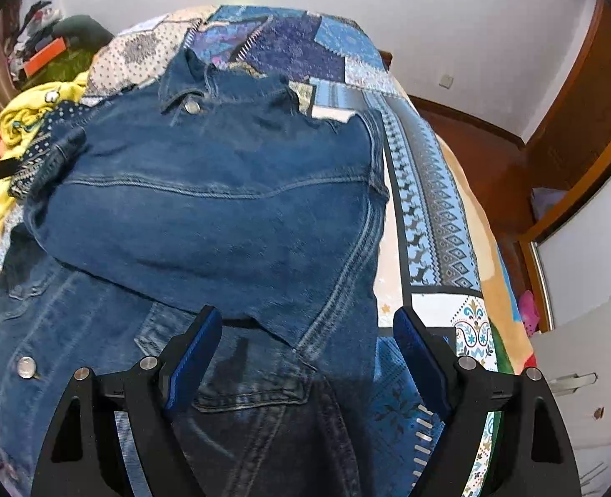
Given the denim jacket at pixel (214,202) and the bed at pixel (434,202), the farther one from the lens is the bed.
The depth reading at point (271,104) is 269 mm.
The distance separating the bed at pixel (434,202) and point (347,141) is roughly 107 mm.
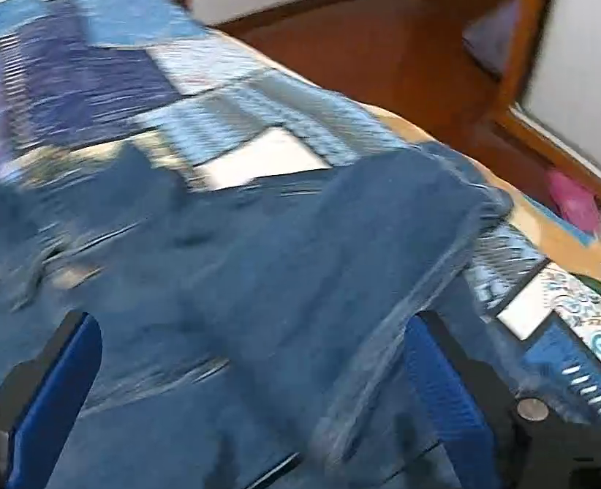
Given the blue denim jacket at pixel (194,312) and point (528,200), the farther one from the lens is point (528,200).
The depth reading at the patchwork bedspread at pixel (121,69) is 517 mm.
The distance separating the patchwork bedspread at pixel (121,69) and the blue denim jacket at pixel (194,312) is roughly 391 mm.
